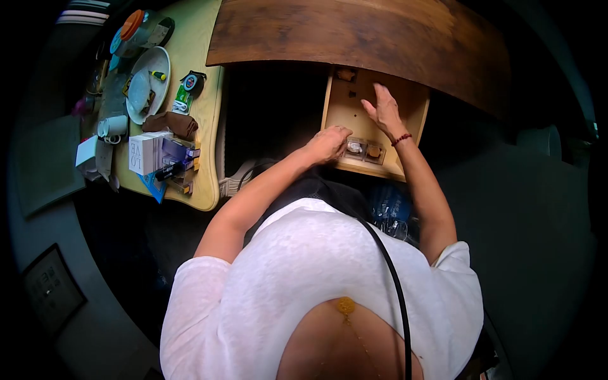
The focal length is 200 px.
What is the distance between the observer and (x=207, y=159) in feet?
1.831

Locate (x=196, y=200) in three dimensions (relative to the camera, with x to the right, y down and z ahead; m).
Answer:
(-0.377, 0.043, 0.599)

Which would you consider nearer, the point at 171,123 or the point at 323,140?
the point at 323,140

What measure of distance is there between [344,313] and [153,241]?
8.821ft

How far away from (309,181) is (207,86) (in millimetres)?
441

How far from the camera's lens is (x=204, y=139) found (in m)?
0.539

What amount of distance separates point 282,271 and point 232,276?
2.38 inches

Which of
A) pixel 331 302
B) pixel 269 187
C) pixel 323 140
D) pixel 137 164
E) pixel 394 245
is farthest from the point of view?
pixel 137 164

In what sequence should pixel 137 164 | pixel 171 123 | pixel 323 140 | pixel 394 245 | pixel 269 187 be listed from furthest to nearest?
pixel 171 123 > pixel 137 164 > pixel 323 140 > pixel 269 187 > pixel 394 245

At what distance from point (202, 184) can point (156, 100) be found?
38.4cm

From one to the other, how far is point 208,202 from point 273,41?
519 millimetres

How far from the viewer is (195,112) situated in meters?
0.513

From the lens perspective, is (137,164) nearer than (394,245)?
No

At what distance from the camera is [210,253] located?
0.855 feet

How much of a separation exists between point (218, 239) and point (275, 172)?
156mm

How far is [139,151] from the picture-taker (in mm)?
423

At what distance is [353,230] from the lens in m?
0.234

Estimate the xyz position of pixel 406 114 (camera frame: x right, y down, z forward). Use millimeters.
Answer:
(306, -222, 504)

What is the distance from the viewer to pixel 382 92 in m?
0.362

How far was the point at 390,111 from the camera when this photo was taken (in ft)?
1.176

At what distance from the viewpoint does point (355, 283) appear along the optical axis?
0.190m

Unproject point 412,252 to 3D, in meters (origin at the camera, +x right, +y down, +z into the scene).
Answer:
(0.132, 0.080, 0.207)
